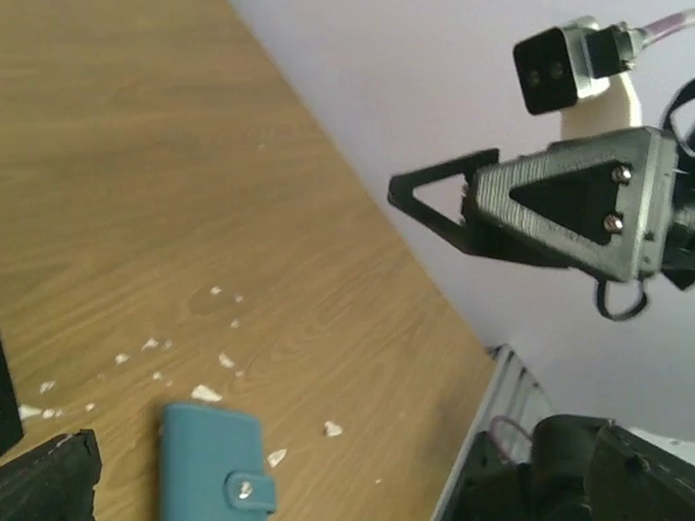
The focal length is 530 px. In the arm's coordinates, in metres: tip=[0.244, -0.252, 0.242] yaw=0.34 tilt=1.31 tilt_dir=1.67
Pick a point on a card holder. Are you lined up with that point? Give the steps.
Card holder: at (218, 496)
Going straight down, the gripper lands: below the image
Gap right in the image ≈ 0.095 m
Gap up in the image ≈ 0.081 m
Image right, in the arm's axes = (cos(yaw), sin(yaw)) = (cos(0.34), sin(0.34)) = (0.943, 0.333)
Image up, in the arm's axes = (-sin(yaw), cos(yaw)) = (-0.333, 0.943)
Move = gap right * image right + gap up * image up = 0.095 * (0.943, 0.333) + 0.081 * (-0.333, 0.943) = (0.063, 0.108) m
New position = tip + move = (0.244, -0.252) + (0.063, 0.108) = (0.307, -0.144) m
Distance to move = sqrt(0.063^2 + 0.108^2) = 0.125 m
Lined up (within 0.02 m)? 0.125 >= 0.02, so no
